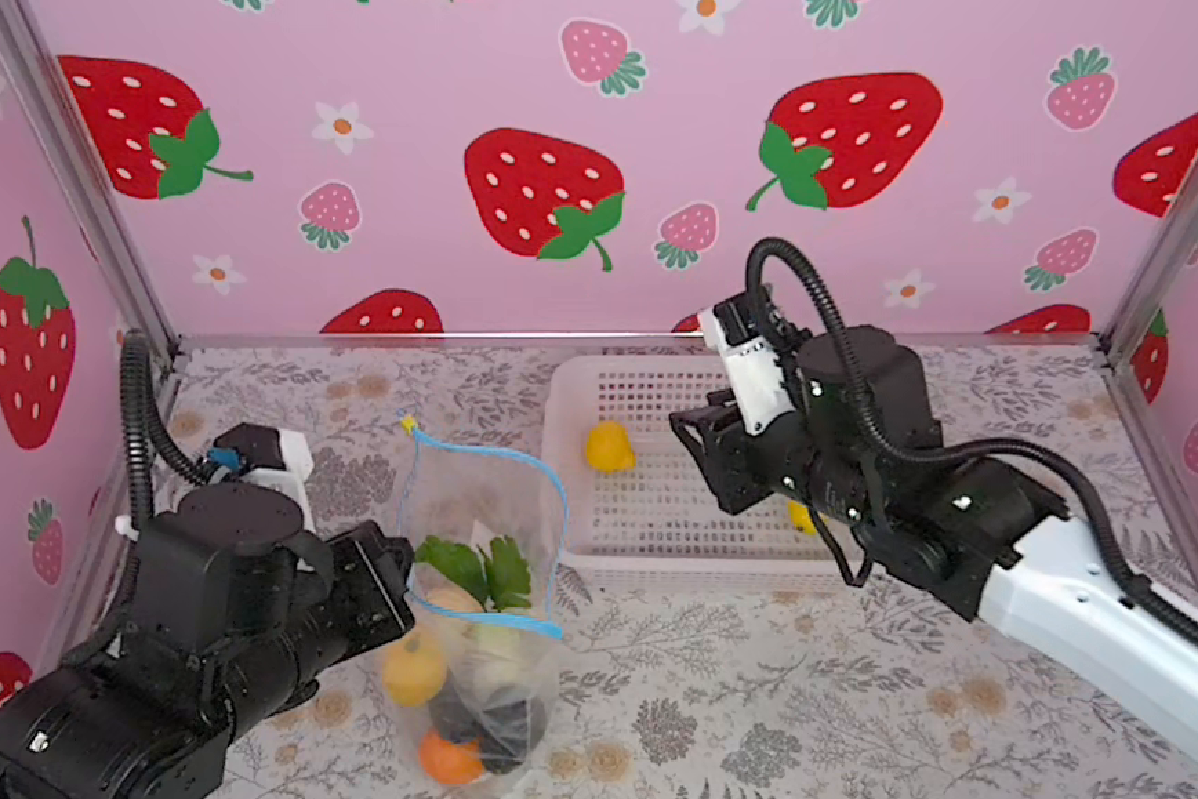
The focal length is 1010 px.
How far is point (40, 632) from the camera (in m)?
1.033
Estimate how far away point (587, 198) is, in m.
1.135
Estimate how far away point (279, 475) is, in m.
0.583
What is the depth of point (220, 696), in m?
0.476
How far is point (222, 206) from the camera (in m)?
1.116
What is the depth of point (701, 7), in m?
0.958
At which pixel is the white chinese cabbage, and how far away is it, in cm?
(485, 661), 87.6 cm
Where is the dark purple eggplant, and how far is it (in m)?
(504, 727), 0.805 m
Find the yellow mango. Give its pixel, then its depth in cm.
(411, 676), 85.1 cm
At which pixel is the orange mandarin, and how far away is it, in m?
(452, 763), 0.852 m
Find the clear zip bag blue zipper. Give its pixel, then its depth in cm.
(496, 534), 85.0 cm
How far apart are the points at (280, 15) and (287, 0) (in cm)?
1.6
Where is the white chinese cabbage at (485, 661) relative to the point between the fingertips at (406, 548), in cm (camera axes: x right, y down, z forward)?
3.1, 12.1, 20.9
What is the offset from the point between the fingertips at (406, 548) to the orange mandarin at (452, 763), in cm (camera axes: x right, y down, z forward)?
0.5, 20.3, 18.5
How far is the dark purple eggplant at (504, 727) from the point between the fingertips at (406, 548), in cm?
21.6
